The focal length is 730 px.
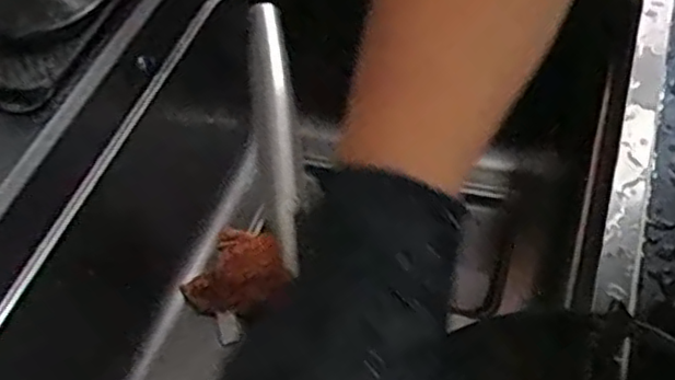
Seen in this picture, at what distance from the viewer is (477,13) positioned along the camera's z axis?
0.28 meters

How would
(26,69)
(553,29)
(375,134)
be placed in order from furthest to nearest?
(26,69)
(553,29)
(375,134)

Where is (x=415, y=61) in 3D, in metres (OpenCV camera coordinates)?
(0.029, -0.046, 0.272)

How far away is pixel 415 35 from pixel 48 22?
0.36 meters

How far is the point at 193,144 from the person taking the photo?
757 mm

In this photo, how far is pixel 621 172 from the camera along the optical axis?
0.43 m

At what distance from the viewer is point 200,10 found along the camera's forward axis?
0.64 metres

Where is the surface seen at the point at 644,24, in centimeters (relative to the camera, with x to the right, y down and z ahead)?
(21.9, -11.7, 51.6)

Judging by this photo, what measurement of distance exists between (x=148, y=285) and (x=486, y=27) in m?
0.60

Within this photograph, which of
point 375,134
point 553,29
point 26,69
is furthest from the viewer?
point 26,69

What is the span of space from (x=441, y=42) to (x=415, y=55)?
0.01 meters

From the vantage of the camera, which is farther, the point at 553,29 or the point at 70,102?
the point at 70,102

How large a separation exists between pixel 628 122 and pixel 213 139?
0.45 metres

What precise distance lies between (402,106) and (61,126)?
33.1 centimetres

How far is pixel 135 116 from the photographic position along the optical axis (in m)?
0.59

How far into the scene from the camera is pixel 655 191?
1.363 feet

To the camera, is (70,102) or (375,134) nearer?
(375,134)

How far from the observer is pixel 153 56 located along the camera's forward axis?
60.0 cm

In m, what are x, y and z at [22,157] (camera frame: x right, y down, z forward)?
(-0.204, -0.019, 0.507)

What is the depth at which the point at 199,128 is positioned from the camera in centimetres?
75.1

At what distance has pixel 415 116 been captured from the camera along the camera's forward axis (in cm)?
27.3

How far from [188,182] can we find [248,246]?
18.7 centimetres
